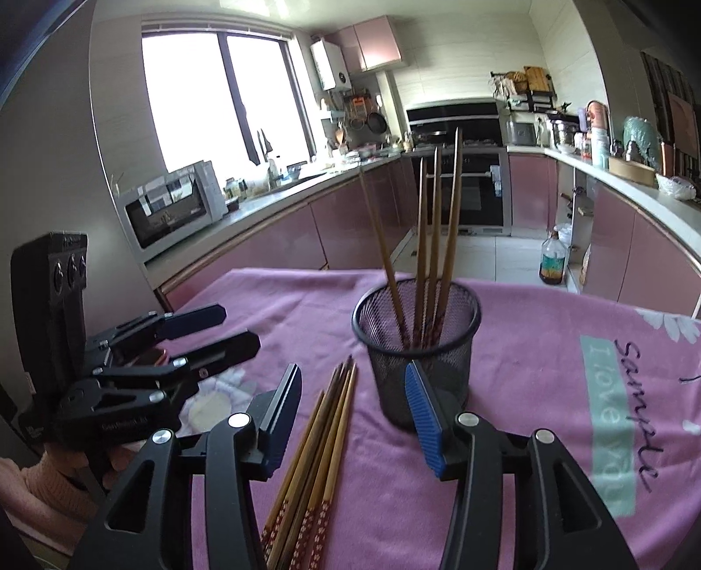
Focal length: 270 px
> Give a pixel on a pink cloth, and its distance along the optical axis in metres.
<548, 360>, 0.2m
